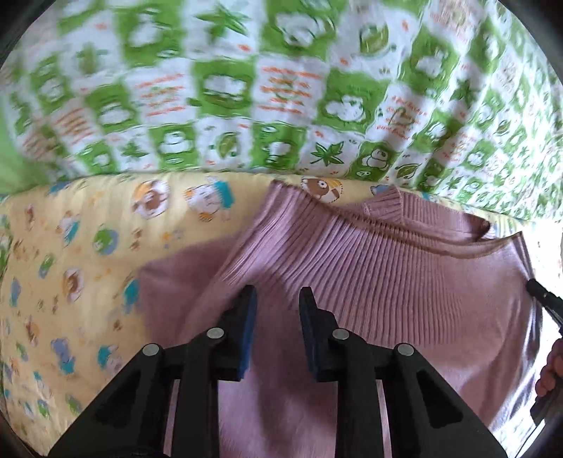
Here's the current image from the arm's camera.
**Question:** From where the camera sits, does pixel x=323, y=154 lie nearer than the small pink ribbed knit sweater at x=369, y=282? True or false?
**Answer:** false

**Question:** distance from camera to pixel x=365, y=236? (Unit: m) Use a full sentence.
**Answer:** The estimated depth of pixel x=365, y=236 from the camera is 0.151 m.

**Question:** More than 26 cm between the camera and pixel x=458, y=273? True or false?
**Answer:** false

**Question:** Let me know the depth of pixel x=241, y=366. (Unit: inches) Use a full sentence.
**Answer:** The estimated depth of pixel x=241, y=366 from the camera is 2.5 in.

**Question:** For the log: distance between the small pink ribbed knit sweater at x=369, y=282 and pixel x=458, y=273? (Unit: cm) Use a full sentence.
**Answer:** The direct distance between the small pink ribbed knit sweater at x=369, y=282 and pixel x=458, y=273 works out to 9.1 cm.

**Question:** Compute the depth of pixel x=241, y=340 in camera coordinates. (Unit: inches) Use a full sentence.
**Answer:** From the viewpoint of this photo, pixel x=241, y=340 is 2.9 in away.

